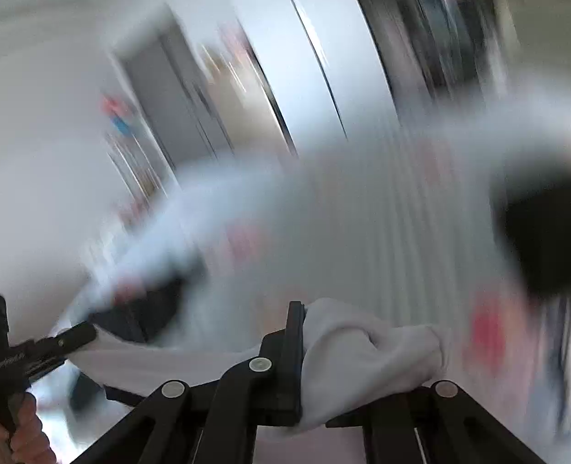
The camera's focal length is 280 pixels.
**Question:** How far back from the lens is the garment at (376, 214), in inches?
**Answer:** approx. 26.2 inches

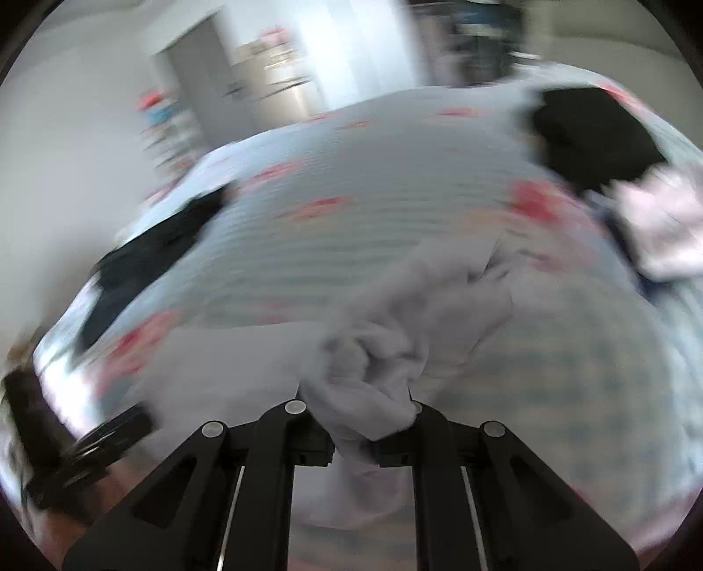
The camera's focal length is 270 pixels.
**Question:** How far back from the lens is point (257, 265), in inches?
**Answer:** approx. 13.6 inches

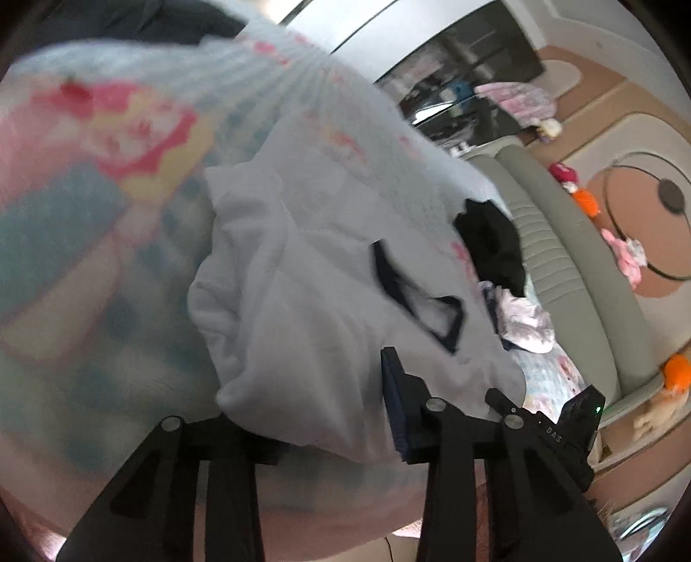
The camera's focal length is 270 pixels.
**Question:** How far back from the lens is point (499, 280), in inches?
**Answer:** approx. 21.4 inches

